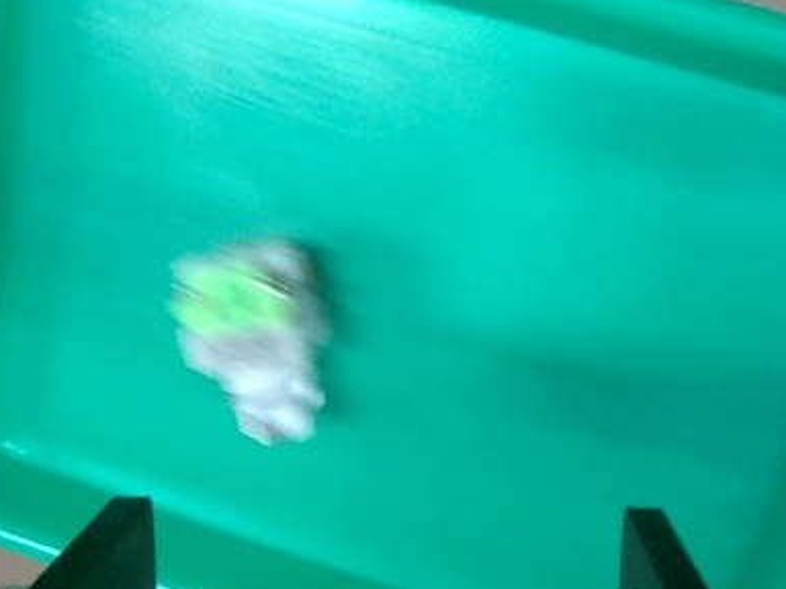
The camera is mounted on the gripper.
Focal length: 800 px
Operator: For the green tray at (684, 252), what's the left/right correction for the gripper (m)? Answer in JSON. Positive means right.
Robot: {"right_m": 0.087}
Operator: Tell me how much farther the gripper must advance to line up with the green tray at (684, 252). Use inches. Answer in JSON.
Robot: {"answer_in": 3.5}
